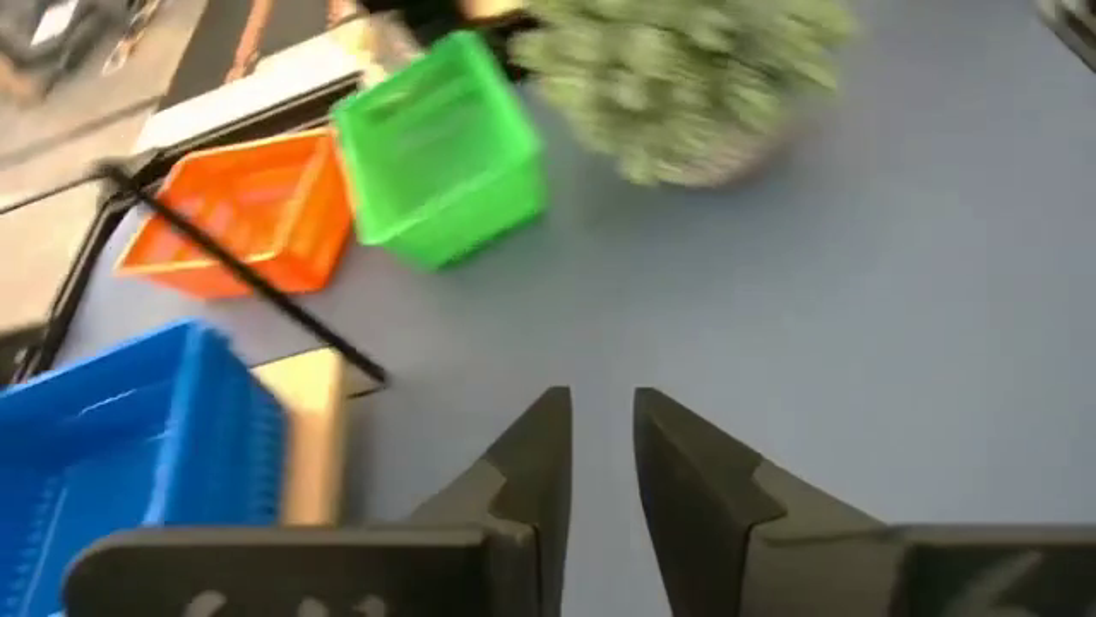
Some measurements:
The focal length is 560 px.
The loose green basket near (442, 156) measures 117 millimetres across.
